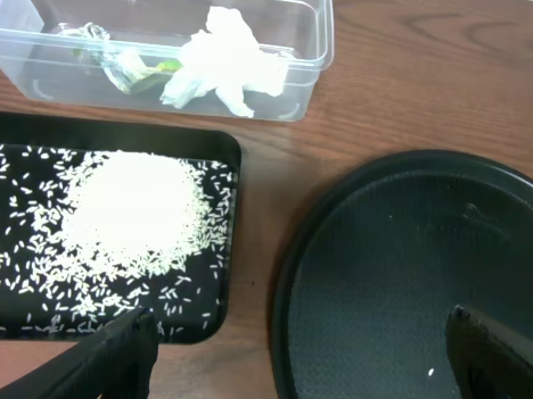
how far do I still have to push forward to be even with the black tray located at column 435, row 233
Round it. Spell it out.

twenty-five centimetres

Estimate the left/right move needed to align the gripper with the black tray located at column 435, row 233. Round it. Spell it out.

thirteen centimetres to the right

